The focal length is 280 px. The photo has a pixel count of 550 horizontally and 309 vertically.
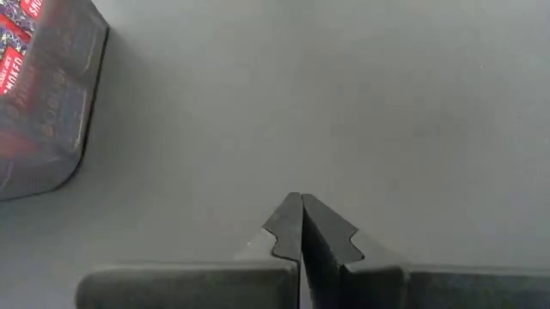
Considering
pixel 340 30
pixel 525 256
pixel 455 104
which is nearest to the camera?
pixel 525 256

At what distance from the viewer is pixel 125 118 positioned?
0.703ft

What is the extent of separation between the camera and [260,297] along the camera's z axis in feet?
0.119

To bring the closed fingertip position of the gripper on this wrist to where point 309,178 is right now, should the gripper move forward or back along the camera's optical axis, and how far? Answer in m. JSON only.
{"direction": "forward", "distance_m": 0.055}

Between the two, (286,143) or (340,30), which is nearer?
(286,143)

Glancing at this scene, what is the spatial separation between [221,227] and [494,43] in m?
0.208

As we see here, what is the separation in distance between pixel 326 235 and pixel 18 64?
21.3 centimetres

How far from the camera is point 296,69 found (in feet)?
0.662

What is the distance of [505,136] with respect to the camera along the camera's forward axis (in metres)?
0.153

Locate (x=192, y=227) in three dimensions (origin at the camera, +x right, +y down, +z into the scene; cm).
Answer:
(-4.9, 4.3, 16.6)

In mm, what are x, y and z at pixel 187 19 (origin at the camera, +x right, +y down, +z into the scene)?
(-79, -123, 250)

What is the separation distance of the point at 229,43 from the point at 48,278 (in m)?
0.203

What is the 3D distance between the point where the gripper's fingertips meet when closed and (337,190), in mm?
54

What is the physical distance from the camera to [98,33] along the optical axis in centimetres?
24.8

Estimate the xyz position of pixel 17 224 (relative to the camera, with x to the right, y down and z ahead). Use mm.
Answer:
(-178, 47, 191)

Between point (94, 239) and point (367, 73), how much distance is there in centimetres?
20.7

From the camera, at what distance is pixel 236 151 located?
182 millimetres

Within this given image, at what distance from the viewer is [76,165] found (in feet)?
0.654

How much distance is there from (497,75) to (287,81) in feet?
0.427

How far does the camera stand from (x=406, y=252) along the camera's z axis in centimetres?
13.8

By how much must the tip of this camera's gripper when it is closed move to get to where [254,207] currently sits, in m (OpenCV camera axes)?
(-0.023, 0.011, 0.054)

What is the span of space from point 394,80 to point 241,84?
0.347 ft

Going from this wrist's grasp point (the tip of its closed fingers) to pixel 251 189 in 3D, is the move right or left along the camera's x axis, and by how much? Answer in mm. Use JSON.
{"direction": "left", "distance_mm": 25}

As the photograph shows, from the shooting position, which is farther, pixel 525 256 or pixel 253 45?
pixel 253 45

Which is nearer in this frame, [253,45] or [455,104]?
[455,104]

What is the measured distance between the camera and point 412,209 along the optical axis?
0.146 metres

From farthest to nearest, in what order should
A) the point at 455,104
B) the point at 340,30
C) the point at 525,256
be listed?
the point at 340,30, the point at 455,104, the point at 525,256
